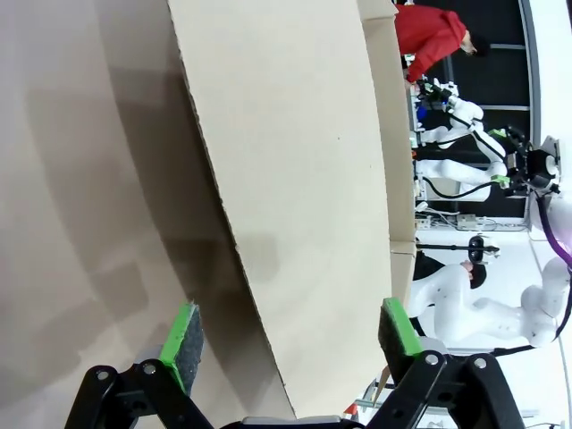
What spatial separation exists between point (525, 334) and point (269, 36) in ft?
3.484

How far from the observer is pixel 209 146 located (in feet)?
0.397

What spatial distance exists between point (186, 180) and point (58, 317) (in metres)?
0.103

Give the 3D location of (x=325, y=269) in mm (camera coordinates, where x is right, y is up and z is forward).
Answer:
(23, -29, 185)

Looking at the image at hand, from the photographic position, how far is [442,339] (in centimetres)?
79.6

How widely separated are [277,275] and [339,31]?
139 mm

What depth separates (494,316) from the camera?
0.791 meters

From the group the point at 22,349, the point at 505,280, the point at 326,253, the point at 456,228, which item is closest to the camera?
the point at 22,349

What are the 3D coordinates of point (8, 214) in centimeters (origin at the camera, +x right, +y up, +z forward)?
(-10.2, 0.2, 8.8)

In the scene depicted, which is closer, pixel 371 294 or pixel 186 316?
pixel 186 316

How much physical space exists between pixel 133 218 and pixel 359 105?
0.142 meters

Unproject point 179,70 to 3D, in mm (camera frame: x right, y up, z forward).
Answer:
(-61, 86, 167)

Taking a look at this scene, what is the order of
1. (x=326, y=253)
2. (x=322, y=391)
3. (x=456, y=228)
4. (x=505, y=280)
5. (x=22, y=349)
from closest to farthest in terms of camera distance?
(x=22, y=349), (x=326, y=253), (x=322, y=391), (x=505, y=280), (x=456, y=228)

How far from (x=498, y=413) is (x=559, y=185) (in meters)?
0.712

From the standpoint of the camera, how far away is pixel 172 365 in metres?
0.096

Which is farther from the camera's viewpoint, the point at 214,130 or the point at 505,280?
the point at 505,280

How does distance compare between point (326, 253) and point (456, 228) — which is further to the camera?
point (456, 228)

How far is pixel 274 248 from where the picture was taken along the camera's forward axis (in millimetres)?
154

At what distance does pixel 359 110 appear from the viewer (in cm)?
18.6

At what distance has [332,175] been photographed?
176mm

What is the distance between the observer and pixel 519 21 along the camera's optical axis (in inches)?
111.33

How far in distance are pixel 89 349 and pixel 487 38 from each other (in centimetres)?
480.6

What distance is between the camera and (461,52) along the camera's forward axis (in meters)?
3.484
